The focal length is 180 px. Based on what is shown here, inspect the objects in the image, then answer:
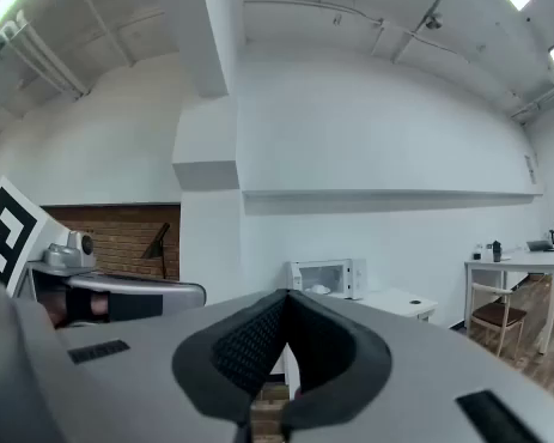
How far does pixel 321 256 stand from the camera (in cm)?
129.2

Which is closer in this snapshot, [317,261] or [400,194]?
[317,261]

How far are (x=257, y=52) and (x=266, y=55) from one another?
104mm

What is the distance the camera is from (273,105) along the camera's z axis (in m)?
1.23

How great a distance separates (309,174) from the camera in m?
1.18

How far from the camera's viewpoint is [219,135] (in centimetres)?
101.1

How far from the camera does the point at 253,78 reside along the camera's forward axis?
1258 mm

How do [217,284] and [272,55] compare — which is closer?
[217,284]

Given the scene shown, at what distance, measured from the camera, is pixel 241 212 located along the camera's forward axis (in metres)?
1.15

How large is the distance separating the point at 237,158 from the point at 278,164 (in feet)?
0.94

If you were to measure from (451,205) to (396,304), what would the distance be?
53.97 inches

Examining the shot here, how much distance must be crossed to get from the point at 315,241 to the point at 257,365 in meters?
1.25

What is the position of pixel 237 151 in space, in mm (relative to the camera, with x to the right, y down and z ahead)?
(-249, -427, 1053)

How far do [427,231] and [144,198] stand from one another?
234.6 centimetres

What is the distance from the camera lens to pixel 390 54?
4.144ft

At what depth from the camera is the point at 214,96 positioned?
1.04m

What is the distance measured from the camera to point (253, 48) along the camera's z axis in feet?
4.26

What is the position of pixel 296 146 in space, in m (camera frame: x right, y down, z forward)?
(0.132, -0.529, 1.201)

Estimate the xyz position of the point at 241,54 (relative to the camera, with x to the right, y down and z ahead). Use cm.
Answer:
(-36.2, -149.5, 123.1)

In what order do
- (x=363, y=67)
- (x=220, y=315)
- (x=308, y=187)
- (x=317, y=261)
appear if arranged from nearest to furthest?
(x=220, y=315), (x=317, y=261), (x=308, y=187), (x=363, y=67)

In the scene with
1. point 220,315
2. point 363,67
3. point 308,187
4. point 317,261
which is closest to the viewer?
point 220,315

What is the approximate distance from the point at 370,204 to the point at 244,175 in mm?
998

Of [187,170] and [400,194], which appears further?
[400,194]
